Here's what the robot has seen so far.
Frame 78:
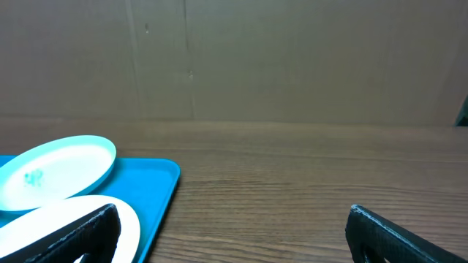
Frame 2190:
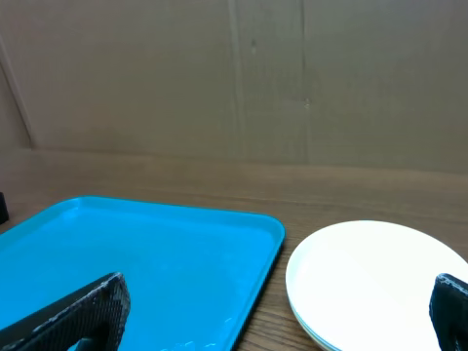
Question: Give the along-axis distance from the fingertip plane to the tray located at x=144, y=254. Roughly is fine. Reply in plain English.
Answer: The forward distance from the fingertips along the gripper's pointing direction to the tray located at x=144, y=254 is 263 millimetres.

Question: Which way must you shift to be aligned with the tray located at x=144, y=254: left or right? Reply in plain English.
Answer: The side of the gripper that the tray located at x=144, y=254 is on is the left.

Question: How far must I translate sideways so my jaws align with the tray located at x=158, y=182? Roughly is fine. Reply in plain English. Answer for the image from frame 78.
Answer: The arm's lateral step to align the jaws with the tray located at x=158, y=182 is 127 millimetres left.

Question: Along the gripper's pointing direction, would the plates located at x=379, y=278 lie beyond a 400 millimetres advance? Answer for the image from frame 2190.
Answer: nope

